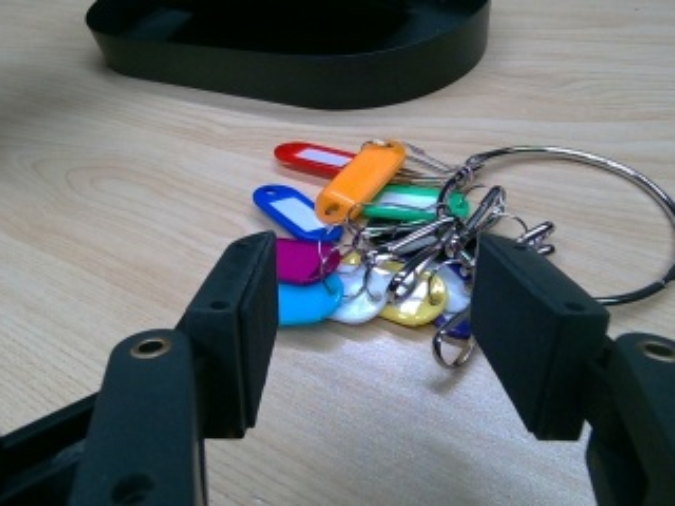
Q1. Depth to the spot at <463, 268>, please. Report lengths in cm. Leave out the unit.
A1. 15.4

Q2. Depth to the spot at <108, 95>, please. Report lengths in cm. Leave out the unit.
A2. 30.1

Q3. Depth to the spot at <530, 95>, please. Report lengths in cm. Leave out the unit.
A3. 23.2

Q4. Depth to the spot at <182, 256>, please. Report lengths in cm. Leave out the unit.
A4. 18.9

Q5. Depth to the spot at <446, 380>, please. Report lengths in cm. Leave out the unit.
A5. 13.7

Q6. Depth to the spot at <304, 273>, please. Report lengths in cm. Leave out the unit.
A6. 15.6

